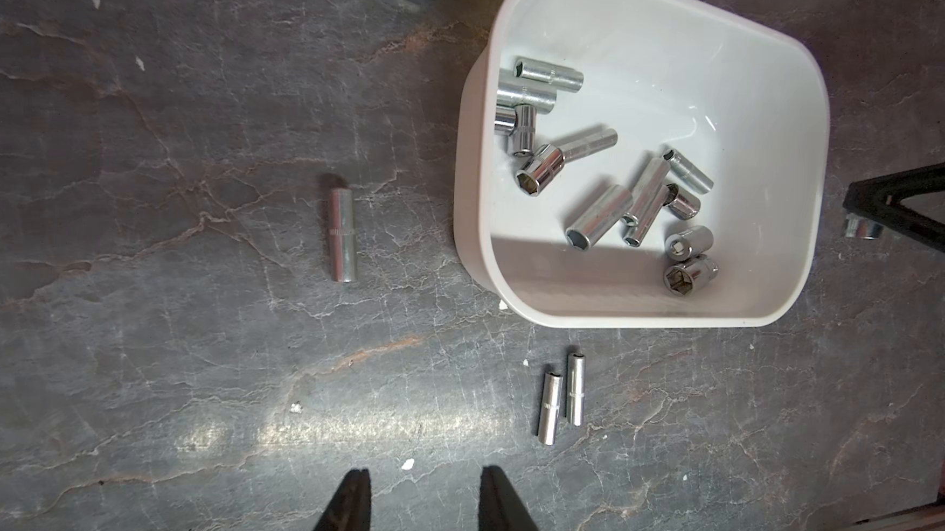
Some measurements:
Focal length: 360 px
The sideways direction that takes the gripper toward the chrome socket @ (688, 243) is right.
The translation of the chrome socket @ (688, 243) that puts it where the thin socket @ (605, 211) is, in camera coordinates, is 75mm to the left, 17mm up and 27mm back.
